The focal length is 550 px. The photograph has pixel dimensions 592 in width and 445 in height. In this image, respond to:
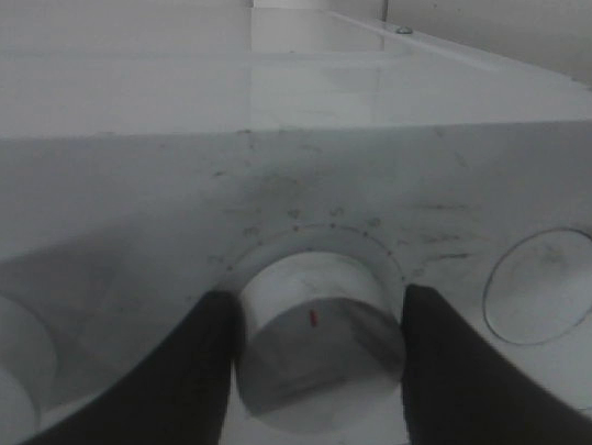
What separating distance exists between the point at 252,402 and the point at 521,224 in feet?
0.24

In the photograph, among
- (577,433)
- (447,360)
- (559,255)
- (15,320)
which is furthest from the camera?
(559,255)

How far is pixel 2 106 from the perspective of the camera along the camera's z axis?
4.49 inches

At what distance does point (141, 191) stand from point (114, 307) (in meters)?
0.03

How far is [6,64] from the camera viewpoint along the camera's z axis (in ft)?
0.49

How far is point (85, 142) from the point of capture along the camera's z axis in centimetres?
10.2

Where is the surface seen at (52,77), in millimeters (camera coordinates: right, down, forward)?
(-62, -37, 140)

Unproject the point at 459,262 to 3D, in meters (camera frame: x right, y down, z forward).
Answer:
(0.039, 0.009, 0.132)

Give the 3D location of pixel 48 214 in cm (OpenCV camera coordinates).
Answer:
(-4.7, -0.2, 10.6)

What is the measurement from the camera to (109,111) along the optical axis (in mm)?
115

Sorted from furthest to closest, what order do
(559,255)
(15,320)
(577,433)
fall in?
(559,255) > (15,320) > (577,433)

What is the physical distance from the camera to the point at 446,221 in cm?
12.6

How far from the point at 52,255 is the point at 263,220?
42mm

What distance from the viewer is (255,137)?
0.11 metres

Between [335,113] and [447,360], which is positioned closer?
[447,360]

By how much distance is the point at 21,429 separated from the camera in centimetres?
10.6

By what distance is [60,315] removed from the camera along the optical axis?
11.6cm

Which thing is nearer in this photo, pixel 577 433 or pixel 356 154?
pixel 577 433

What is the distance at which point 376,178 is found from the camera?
118 millimetres

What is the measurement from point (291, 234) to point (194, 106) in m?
0.04

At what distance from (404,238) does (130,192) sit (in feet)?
0.20

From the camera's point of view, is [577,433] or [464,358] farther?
[464,358]
